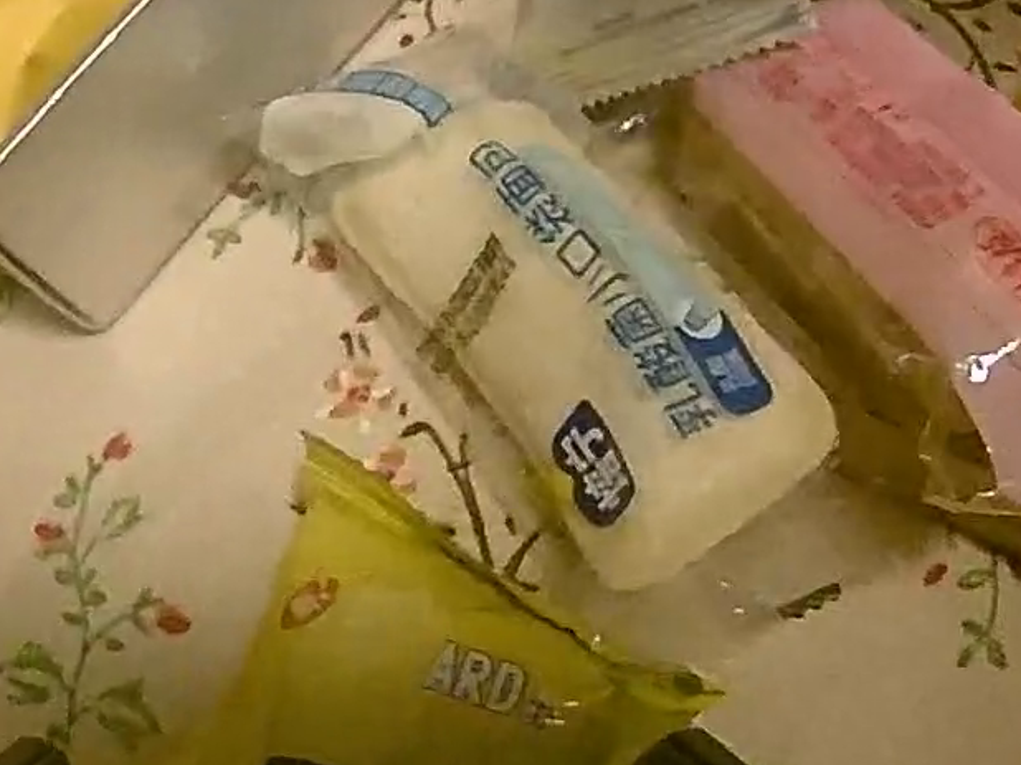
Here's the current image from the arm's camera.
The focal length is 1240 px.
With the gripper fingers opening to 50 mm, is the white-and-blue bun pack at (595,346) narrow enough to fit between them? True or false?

True

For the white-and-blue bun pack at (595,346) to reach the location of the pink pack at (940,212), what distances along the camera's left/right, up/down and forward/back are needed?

41 mm to the right, 16 mm up and 21 mm back

